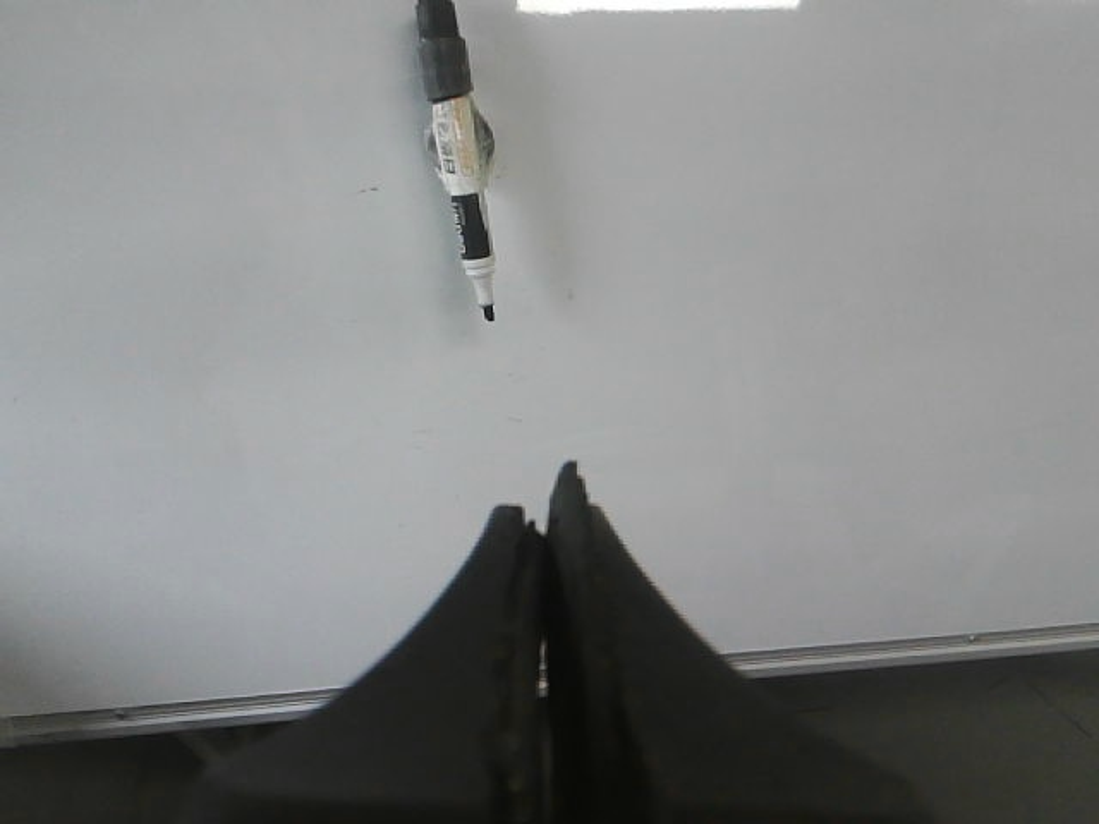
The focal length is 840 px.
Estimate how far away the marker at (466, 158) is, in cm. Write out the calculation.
Physical size ≈ 2.7 cm
Endpoints: (435, 162), (493, 155)
Size in the image = √((493 − 435)² + (162 − 155)²) = 58 px
Depth = focal length × physical size / size in the image = 840 × 2.7 / 58 = 39.1 cm
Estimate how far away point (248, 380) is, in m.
0.410
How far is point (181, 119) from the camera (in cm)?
36.6
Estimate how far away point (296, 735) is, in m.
0.063
